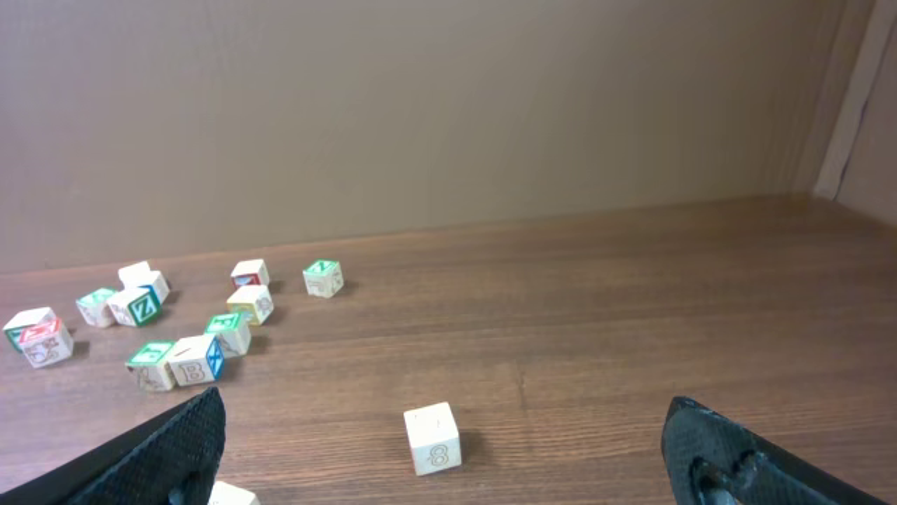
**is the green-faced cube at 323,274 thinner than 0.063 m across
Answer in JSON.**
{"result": true}

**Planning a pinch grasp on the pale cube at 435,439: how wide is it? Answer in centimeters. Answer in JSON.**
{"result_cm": 3.0}

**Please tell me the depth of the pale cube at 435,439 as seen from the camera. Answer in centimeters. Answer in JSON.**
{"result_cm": 27.9}

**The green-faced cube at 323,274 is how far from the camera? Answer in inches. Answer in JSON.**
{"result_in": 19.1}

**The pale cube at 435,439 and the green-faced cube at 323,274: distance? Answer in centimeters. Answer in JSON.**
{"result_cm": 25.7}

